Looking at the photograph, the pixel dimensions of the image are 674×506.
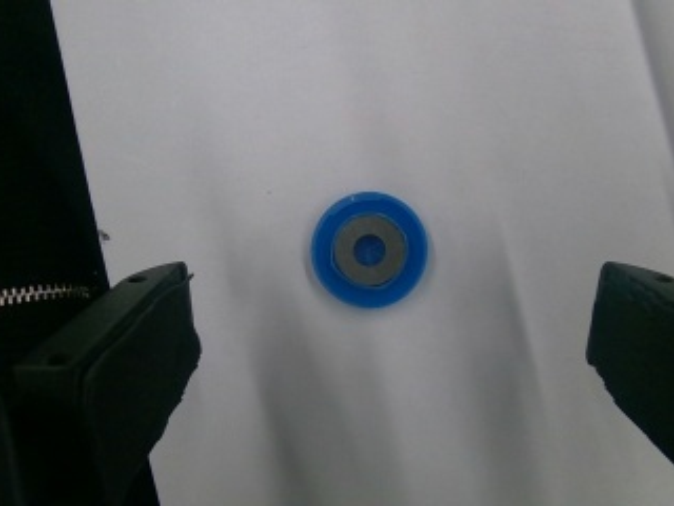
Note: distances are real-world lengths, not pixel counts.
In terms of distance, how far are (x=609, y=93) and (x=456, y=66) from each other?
1.62 inches

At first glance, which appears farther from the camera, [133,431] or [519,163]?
[519,163]

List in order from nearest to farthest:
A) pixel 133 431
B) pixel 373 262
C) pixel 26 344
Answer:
1. pixel 133 431
2. pixel 373 262
3. pixel 26 344

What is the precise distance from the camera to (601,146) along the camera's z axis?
4.67 inches

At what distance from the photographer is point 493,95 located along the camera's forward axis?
121 mm

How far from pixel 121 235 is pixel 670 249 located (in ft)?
0.484

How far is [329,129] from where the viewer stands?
12.4 cm

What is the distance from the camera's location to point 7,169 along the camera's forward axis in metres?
0.178

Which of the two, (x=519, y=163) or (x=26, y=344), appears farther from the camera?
(x=26, y=344)

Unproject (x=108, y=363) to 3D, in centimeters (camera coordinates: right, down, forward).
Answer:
(-3.2, 1.5, 6.4)

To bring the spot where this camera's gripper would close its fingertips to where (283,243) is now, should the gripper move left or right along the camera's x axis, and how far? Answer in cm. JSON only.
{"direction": "left", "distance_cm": 2.6}

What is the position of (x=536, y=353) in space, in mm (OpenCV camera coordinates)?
(52, 26, 119)

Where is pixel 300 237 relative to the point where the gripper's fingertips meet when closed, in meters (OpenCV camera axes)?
(-0.022, -0.011, 0.012)

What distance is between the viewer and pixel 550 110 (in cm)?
12.0

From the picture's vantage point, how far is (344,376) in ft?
0.402

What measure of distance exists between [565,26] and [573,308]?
0.246 feet

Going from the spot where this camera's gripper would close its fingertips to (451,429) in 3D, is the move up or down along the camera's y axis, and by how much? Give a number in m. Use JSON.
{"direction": "down", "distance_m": 0.040}

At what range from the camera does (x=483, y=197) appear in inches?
4.74

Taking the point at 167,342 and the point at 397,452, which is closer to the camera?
the point at 167,342

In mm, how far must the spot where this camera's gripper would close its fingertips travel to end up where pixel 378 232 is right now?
12

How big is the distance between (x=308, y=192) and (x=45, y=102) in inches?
5.38

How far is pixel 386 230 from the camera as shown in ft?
0.377

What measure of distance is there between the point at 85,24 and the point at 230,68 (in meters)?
0.044

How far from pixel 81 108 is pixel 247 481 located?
113 mm

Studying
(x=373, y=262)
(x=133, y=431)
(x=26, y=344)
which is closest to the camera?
(x=133, y=431)

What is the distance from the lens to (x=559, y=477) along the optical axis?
4.65 inches

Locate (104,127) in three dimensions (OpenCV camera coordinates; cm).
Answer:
(-6.5, -3.5, 12.8)
